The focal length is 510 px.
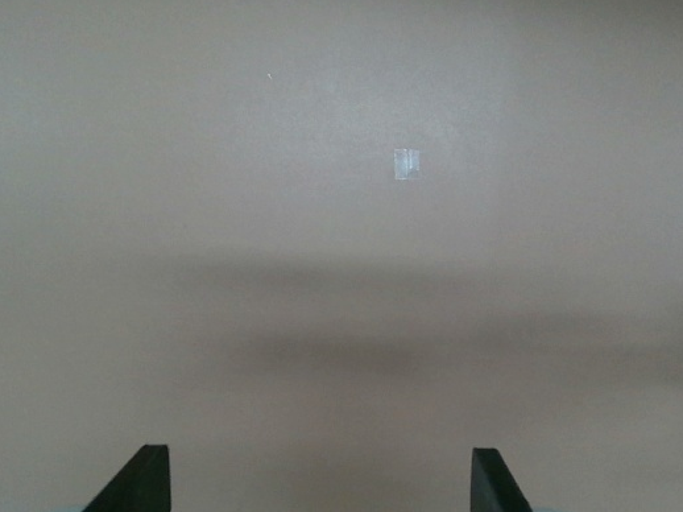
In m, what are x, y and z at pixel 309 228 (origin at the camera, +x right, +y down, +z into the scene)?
(-0.033, -0.028, 0.525)

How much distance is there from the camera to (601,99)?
494mm

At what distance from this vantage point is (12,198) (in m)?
0.533

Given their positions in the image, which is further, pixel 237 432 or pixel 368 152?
pixel 237 432

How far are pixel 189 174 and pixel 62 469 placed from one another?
36.7 cm

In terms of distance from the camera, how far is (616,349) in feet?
1.746

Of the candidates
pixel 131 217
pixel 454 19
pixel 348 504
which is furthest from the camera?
pixel 348 504

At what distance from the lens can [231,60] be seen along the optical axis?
0.502 metres

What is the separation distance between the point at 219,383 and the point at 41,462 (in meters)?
0.230

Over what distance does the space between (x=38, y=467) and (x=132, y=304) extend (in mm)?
227

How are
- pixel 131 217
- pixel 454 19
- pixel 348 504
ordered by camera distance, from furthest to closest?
pixel 348 504 > pixel 131 217 > pixel 454 19

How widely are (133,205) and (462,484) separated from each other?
18.33 inches

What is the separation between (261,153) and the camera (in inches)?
20.29

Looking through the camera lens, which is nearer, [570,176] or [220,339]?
[570,176]

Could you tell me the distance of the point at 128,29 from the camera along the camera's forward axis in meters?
0.502

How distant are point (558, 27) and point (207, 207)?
0.387 m

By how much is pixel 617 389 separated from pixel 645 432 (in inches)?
2.38

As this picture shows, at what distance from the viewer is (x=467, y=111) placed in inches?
19.72

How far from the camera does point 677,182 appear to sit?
503 millimetres

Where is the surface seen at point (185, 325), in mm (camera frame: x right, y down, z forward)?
(-166, 74, 547)

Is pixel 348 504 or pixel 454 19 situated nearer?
pixel 454 19

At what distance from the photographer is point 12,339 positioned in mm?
557

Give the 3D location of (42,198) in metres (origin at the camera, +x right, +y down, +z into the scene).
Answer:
(-0.307, -0.059, 0.532)
